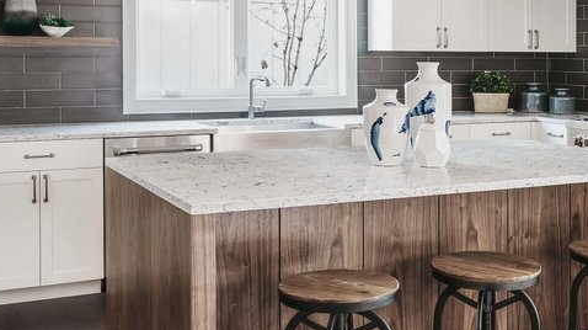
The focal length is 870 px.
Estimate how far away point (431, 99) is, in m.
3.037
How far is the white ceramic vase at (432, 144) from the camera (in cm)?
297.7
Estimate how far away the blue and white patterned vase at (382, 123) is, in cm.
302.0
